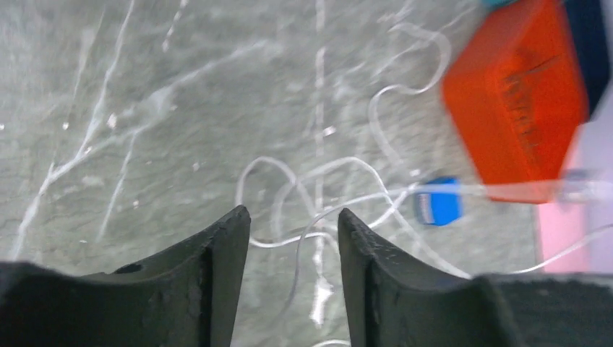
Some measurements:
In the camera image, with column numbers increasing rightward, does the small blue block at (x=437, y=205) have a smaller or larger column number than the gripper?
larger
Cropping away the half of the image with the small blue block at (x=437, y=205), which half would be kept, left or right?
left
